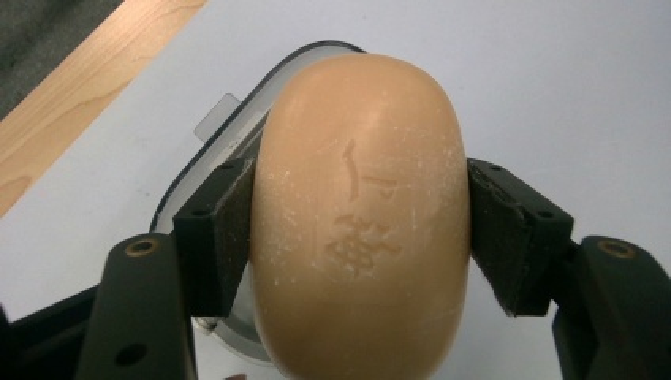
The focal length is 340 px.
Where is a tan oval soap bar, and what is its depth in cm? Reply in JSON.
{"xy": [361, 238], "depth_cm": 8.1}
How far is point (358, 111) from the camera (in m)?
0.089
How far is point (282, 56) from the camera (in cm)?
20.2
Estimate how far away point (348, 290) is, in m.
0.080
